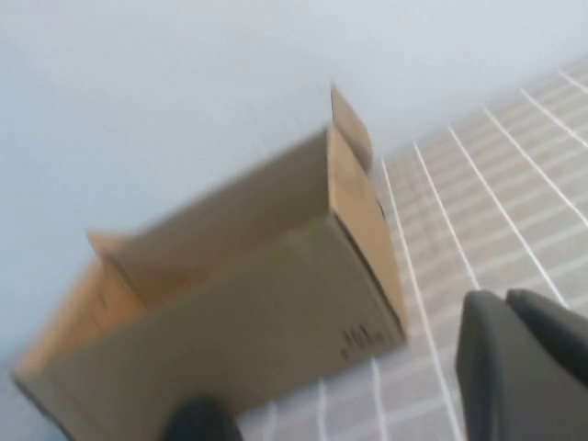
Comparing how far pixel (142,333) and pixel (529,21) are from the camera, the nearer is pixel (142,333).
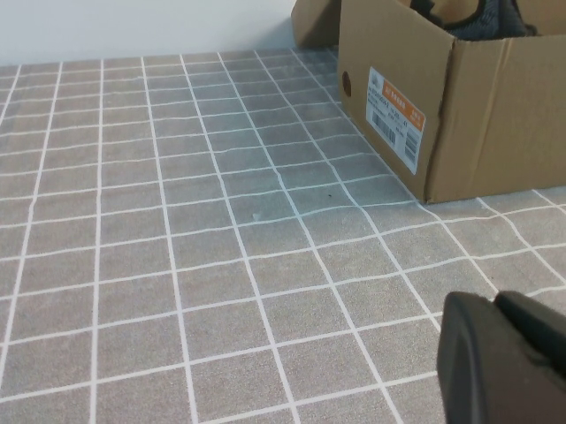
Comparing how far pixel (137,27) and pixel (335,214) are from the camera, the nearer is pixel (335,214).
